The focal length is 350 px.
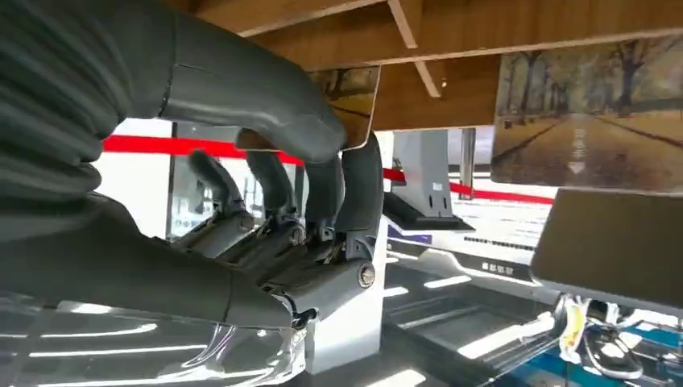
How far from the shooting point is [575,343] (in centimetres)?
175.4

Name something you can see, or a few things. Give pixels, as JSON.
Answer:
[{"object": "picture card", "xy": [360, 96]}]
